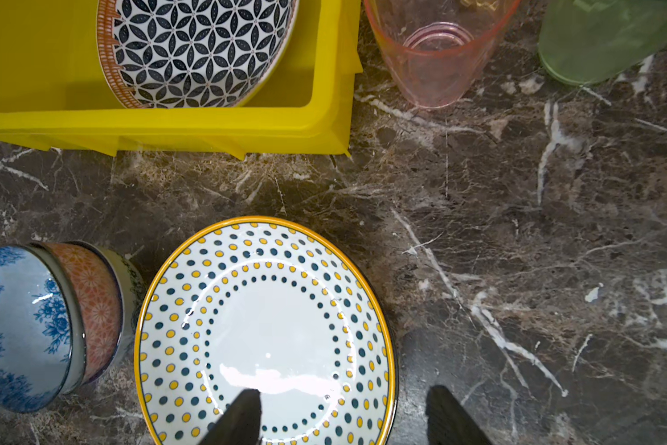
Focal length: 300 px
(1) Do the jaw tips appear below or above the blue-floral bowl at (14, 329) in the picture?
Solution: below
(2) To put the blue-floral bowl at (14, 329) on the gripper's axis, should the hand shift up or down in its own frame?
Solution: down
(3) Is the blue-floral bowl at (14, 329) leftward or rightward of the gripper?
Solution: left
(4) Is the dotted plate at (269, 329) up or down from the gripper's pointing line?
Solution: down
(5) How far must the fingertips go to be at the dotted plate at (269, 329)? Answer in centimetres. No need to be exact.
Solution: 17cm
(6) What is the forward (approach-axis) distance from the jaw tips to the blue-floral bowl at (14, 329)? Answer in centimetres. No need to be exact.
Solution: 14cm
